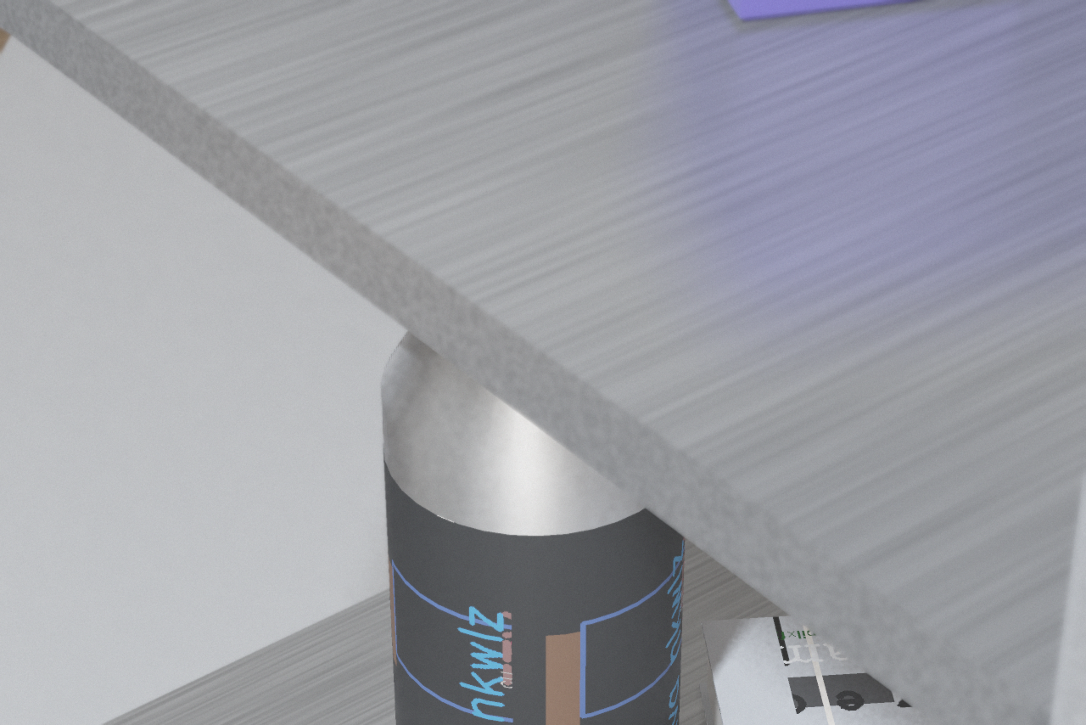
depth from camera for point (752, 59)
Give it in cm. Answer in JSON.
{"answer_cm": 34.7}

From where this photo was taken, how far away is point (473, 233) in cm? Answer in JSON.
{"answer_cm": 31.1}

how far is point (502, 247) from point (473, 233) in real life
Give it in cm. Answer in JSON.
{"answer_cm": 0.5}

Give me the depth of point (502, 247). Give it in cm. Answer in JSON.
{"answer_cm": 30.8}

whether point (956, 170) is farther from the viewer than point (756, 514)
Answer in JSON.
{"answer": true}

